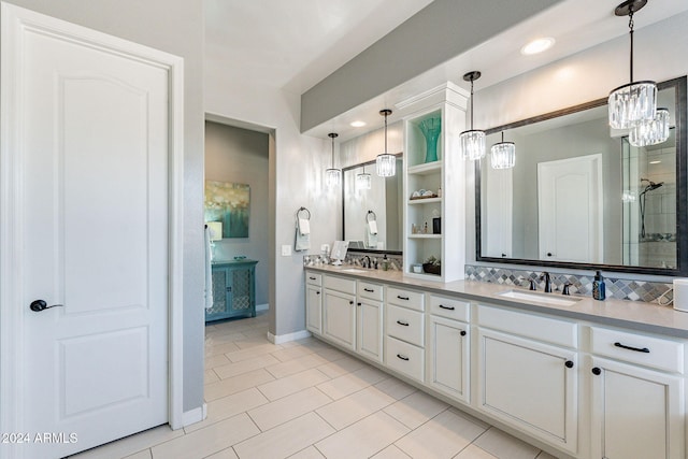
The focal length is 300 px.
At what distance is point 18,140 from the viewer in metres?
1.61

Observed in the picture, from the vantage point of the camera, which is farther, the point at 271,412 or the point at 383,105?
the point at 383,105

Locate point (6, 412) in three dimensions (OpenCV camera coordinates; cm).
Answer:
(-178, 96, 158)

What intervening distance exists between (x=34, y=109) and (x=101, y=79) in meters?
0.39

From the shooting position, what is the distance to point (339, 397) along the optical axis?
244 centimetres

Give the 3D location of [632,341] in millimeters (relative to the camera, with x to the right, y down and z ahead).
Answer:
(1403, 543, 1451)

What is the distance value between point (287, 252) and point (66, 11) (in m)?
2.65

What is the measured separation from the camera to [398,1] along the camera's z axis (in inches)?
88.1

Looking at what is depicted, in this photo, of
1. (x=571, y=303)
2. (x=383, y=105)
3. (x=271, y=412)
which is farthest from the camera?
(x=383, y=105)

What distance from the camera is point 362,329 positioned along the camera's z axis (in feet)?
9.71

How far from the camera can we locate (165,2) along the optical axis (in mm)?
2000

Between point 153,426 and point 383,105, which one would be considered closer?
point 153,426

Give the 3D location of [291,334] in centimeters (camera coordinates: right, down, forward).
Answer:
(-65, 131, 371)

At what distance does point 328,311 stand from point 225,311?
196cm

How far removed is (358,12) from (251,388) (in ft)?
10.6

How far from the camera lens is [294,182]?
148 inches

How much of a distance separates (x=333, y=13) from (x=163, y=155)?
169 cm

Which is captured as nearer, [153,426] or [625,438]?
[625,438]

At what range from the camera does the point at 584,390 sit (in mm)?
1600

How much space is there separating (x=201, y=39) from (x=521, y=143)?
8.38ft

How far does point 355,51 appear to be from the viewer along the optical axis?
114 inches

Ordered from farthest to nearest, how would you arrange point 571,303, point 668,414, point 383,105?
point 383,105
point 571,303
point 668,414

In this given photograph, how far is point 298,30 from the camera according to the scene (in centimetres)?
257
